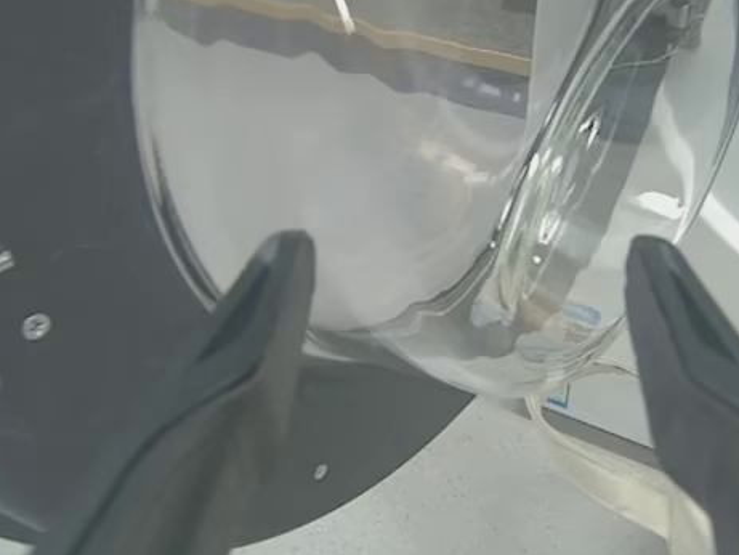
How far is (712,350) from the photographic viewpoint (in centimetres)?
7.7

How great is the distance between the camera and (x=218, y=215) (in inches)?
9.54

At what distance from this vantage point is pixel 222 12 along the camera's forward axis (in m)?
0.21

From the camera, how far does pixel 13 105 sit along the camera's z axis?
0.658 ft

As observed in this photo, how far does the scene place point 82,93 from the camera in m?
0.21

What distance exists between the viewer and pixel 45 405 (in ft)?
0.81

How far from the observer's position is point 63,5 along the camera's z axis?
0.20 m

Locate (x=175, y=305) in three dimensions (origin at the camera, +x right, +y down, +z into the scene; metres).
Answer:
(-0.060, 0.008, 0.264)

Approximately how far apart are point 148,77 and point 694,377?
0.606 ft

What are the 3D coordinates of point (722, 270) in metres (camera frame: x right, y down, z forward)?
(0.272, -0.003, 0.582)

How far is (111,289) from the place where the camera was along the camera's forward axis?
0.801 ft

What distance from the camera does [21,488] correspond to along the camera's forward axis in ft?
0.83

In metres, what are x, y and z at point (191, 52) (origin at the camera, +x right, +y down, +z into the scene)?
(-0.048, -0.062, 0.219)

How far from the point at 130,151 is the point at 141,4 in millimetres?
41
